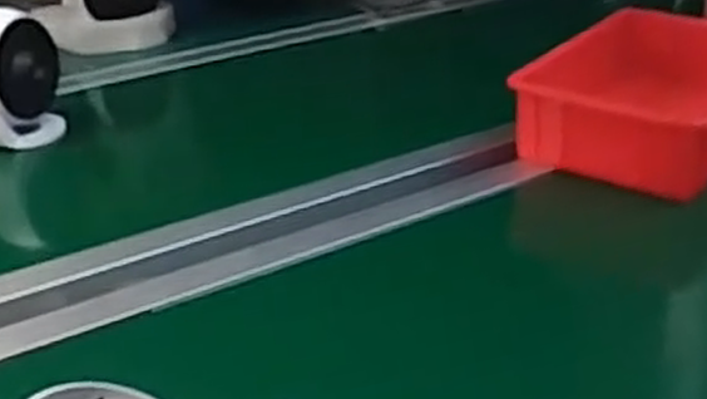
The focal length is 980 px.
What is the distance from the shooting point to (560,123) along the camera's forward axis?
946mm

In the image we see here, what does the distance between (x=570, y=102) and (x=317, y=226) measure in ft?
0.880

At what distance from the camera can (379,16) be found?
1468 mm

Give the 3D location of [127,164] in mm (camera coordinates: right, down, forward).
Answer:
(-342, -50, 1553)

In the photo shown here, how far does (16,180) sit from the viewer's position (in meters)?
1.101

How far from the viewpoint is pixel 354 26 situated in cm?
147.0

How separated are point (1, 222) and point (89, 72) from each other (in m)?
0.319

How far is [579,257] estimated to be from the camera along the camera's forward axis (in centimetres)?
108.5

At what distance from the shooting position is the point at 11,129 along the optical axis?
1076 millimetres

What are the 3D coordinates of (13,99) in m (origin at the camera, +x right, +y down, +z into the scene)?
(-0.346, -0.100, 1.060)

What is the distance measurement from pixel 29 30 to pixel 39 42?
0.018 m

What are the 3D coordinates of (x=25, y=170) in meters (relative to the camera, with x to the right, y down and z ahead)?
(-0.350, -0.029, 1.104)

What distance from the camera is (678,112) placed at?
92.9cm

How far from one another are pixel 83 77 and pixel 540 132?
67.5 centimetres

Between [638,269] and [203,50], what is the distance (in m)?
0.659

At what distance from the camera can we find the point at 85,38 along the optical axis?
1.361 meters

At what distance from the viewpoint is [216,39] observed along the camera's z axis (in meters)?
1.382
